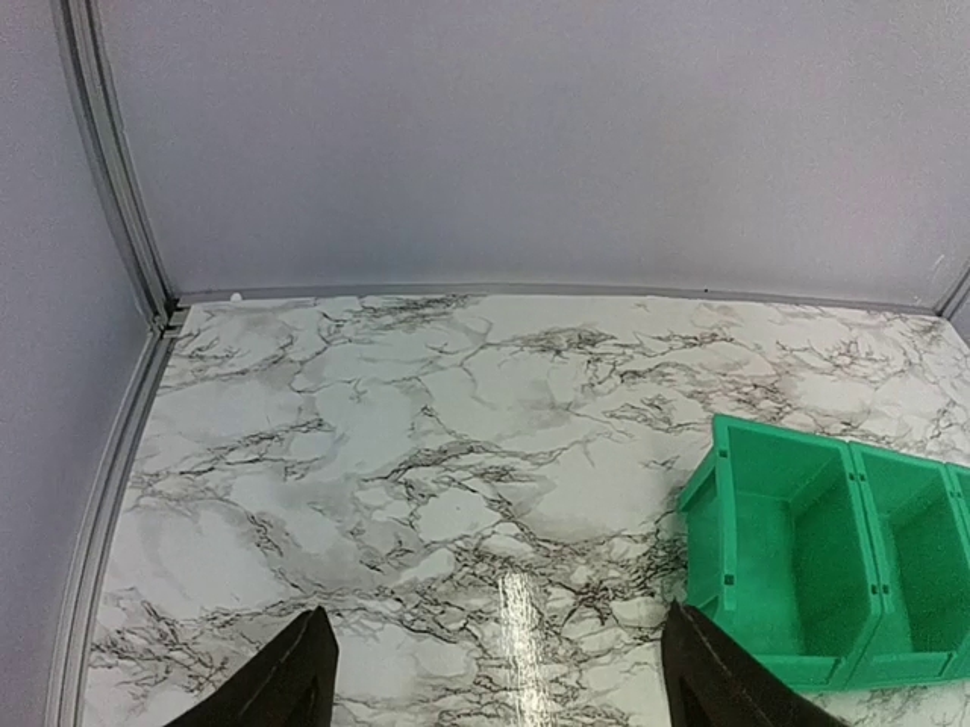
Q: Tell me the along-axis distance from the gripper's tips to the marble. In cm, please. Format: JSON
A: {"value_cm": 24.8}
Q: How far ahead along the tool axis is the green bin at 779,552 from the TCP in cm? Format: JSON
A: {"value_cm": 19.3}
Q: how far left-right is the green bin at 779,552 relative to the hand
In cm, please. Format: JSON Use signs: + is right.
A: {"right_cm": 22.3}
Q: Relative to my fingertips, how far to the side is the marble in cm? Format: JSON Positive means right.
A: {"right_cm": -3.3}
